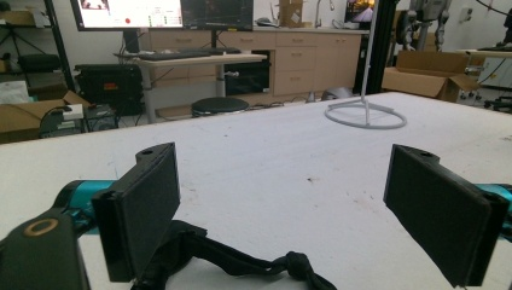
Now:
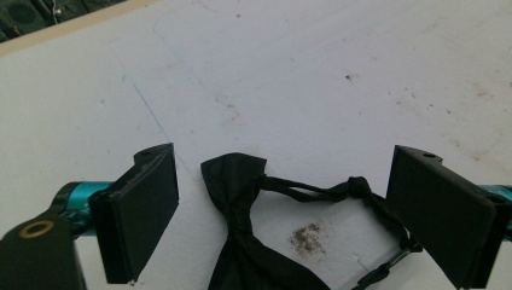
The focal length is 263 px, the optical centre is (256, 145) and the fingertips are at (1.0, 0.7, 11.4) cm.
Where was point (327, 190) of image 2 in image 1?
[262, 261]
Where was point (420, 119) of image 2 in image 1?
[377, 215]
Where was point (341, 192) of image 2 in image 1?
[275, 263]
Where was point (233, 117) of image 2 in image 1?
[191, 198]
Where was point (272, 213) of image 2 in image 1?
[196, 285]
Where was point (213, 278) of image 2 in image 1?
out of view
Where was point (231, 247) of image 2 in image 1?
out of view
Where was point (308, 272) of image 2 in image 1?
out of view
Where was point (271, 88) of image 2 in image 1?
[235, 181]
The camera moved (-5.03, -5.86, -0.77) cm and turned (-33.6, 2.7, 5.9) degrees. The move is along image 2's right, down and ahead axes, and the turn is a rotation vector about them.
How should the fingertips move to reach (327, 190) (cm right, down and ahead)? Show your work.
Match in image 1: (262, 261)
Lens distortion: small
Without the rotation = (262, 261) rotated by (33.6, -2.7, -5.9) degrees = (253, 99)
Parallax in y = 99 - 190 = -91 px
Pixels from centre = 99 - 145 = -46 px
Depth = (focal length × move down - pixels from centre × move ahead) / parallax = (263 × (-5.86) - (-46) × (-0.77)) / (-91) = (-1541.18 - 35.42) / (-91) = -1576.6 / (-91) = 17.3 cm
Right of the camera = (x - centre x) × depth / focal length = (327 - 256) × 17.3 / 263 = 4.7 cm
Down from the camera = (y - centre y) × depth / focal length = (190 - 145) × 17.3 / 263 = 3.0 cm
Offset = (right, down, depth) - fingertips = (4.7, 3.0, 17.3) - (1.0, 0.7, 11.4) = (3.7, 2.3, 5.9) cm
Between the fingers? no
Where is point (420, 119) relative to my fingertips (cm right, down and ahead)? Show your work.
Match in image 1: (377, 215)
Lens distortion: small
Without the rotation = (377, 215) rotated by (33.6, -2.7, -5.9) degrees = (364, 44)
Parallax in y = 44 - 119 = -75 px
Pixels from centre = 44 - 145 = -101 px
Depth = (focal length × move down - pixels from centre × move ahead) / parallax = (263 × (-5.86) - (-101) × (-0.77)) / (-75) = (-1541.18 - 77.77) / (-75) = -1618.95 / (-75) = 21.6 cm
Right of the camera ≈ 13.7 cm
Down from the camera ≈ -2.2 cm
Offset = (right, down, depth) - fingertips = (13.7, -2.2, 21.6) - (1.0, 0.7, 11.4) = (12.7, -2.9, 10.2) cm
Between the fingers? no
